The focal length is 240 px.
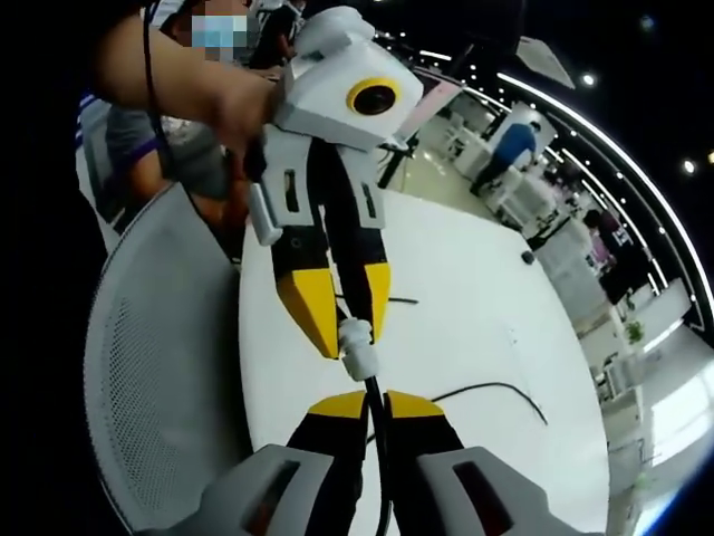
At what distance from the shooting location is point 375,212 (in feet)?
0.49

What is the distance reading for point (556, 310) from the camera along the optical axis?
2.436 feet

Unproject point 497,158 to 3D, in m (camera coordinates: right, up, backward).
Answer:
(1.923, 1.762, -2.797)

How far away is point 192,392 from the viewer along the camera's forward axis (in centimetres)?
20.4

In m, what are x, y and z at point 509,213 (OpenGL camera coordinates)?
(1.680, 0.744, -2.363)

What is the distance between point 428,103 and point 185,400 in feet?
2.52

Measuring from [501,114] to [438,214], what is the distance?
592.1 centimetres

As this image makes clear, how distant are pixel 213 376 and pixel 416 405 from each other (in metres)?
0.28

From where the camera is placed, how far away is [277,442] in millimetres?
220

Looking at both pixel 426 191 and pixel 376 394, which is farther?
pixel 426 191

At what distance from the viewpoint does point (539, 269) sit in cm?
89.7

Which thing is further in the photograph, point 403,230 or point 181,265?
point 403,230

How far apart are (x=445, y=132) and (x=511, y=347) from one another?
466.5cm

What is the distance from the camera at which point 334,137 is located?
0.399 feet

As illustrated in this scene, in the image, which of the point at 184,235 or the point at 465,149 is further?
the point at 465,149

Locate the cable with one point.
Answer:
(377,430)

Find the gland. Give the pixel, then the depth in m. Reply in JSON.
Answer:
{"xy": [359, 355], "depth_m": 0.115}

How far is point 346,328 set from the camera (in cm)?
11.9

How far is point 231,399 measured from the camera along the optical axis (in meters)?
0.24
